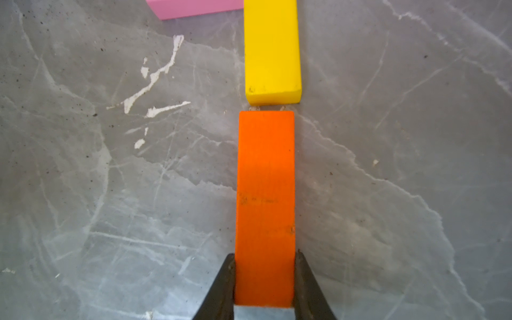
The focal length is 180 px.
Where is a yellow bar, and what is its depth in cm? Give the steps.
Position in the image: (272, 50)
Endpoints: (244, 53), (300, 52)
Span in the image = sqrt((300 - 244)^2 + (53 - 52)^2) = 56 px
True span: about 2.9 cm
Depth = focal length * true span / span in the image = 180 * 2.9 / 56 = 9.3 cm
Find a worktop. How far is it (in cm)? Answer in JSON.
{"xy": [111, 194], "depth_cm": 11.3}
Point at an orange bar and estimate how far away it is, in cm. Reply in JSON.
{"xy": [265, 194], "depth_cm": 8.8}
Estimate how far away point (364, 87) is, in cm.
10.4
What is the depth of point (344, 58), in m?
0.108
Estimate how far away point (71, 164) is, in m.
0.118
